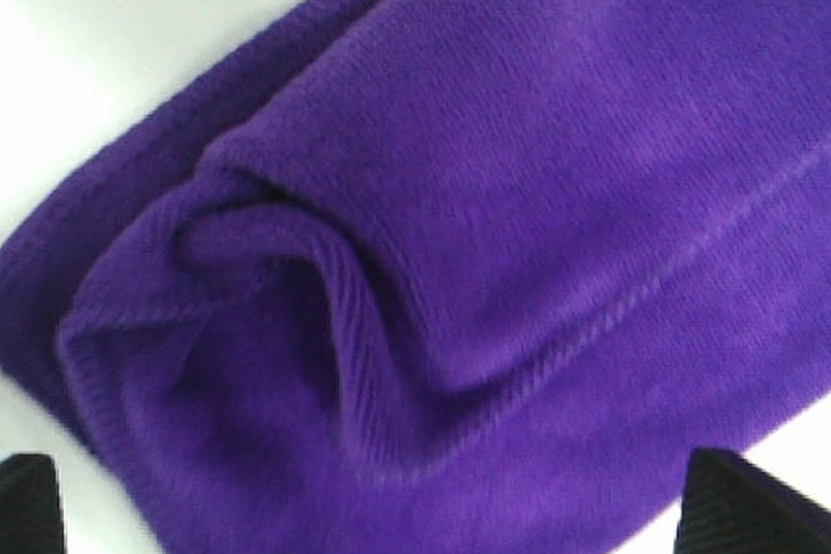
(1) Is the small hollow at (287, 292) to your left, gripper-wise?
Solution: Yep.
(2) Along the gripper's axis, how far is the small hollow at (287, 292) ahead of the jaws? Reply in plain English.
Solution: Along where the gripper points, the separation between its tips and the small hollow at (287, 292) is 6.4 cm.
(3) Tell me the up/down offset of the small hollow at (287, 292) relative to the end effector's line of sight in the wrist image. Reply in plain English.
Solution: To line the gripper up with the small hollow at (287, 292) in its own frame, it must move 1.1 cm up.
